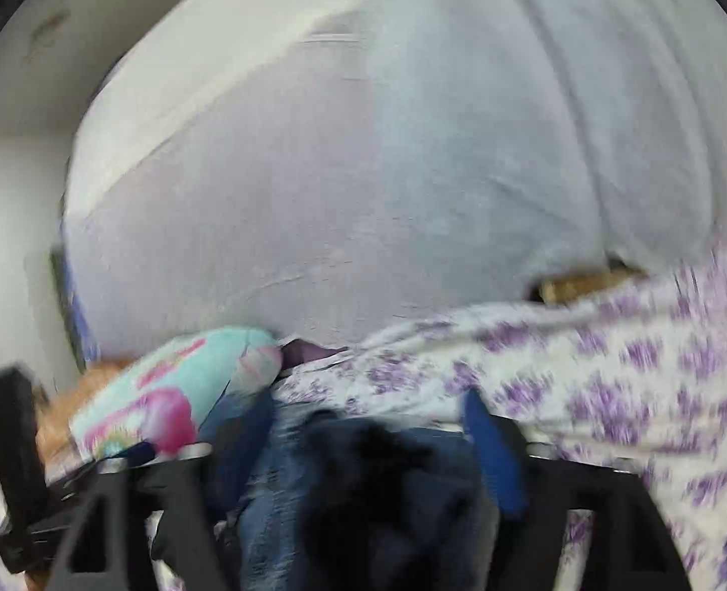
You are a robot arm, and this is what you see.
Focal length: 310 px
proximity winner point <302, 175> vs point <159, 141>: point <302, 175>
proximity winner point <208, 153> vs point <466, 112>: point <466, 112>
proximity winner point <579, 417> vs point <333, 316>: point <579, 417>
